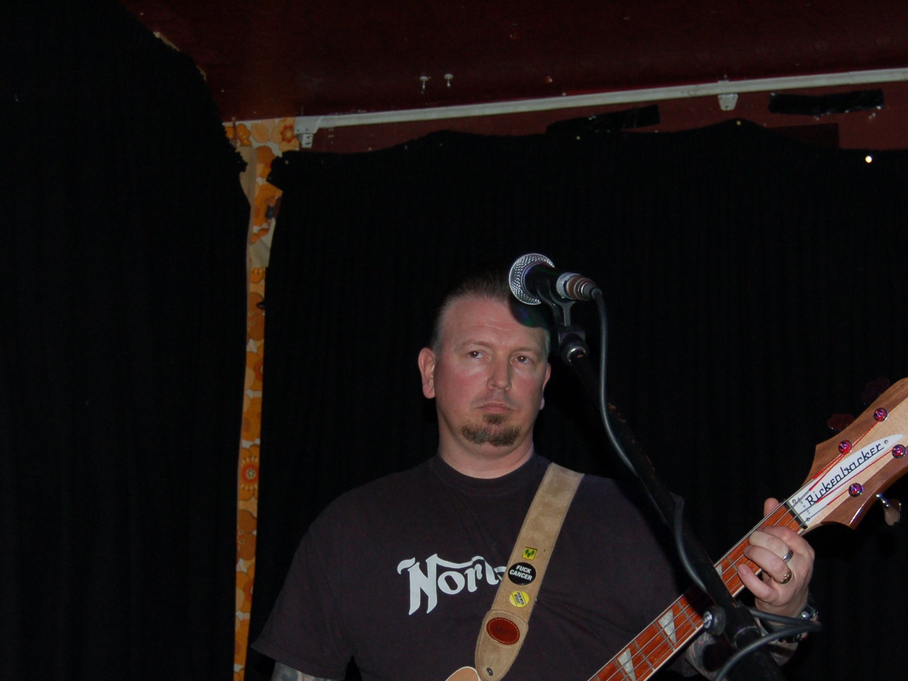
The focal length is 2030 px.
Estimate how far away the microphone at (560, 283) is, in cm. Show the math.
Edges: (507, 283), (595, 283)
True span across the line of sight ≈ 8.4 cm
Span in pixels = 595 − 507 = 88 px
Distance from the camera = focal length × true span / span in pixels = 2030 × 8.4 / 88 = 193.8 cm
